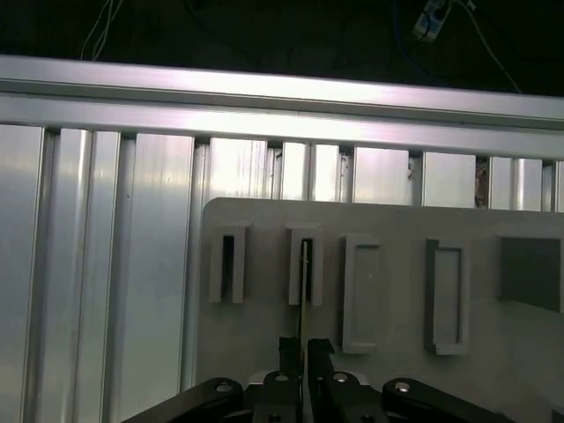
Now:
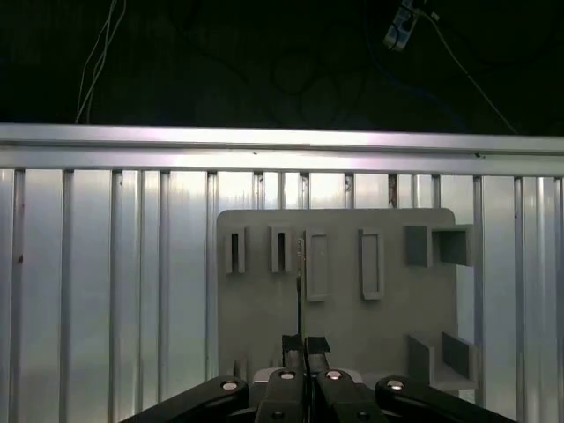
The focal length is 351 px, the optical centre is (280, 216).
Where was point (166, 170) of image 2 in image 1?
[132, 132]
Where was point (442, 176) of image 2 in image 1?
[559, 164]
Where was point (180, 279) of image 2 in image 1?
[142, 305]
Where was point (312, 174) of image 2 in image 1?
[358, 150]
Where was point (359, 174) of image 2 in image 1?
[432, 154]
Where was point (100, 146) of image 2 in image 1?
[31, 89]
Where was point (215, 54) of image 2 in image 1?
[227, 36]
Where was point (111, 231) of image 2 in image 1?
[38, 222]
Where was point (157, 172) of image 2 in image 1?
[116, 134]
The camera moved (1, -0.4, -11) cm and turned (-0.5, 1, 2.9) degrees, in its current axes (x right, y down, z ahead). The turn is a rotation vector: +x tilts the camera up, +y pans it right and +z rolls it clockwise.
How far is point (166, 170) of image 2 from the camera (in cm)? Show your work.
In image 1: (132, 132)
Lens distortion: small
Without the rotation = (132, 132) rotated by (0.5, -1, -2.9) degrees = (120, 136)
Parallax in x = 120 - 166 = -46 px
Pixels from centre = 120 - 280 = -160 px
Depth = (focal length * move right - pixels from centre * move ahead) / parallax = (351 * 1 - (-160) * (-11)) / (-46) = (351 - 1760) / (-46) = -1409 / (-46) = 30.6 cm
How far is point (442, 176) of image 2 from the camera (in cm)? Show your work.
In image 1: (559, 164)
Lens distortion: small
Without the rotation = (559, 164) rotated by (0.5, -1, -2.9) degrees = (547, 148)
Parallax in x = 547 - 442 = 105 px
Pixels from centre = 547 - 280 = 267 px
Depth = (focal length * move right - pixels from centre * move ahead) / parallax = (351 * 1 - 267 * (-11)) / 105 = (351 - (-2937)) / 105 = 3288 / 105 = 31.3 cm
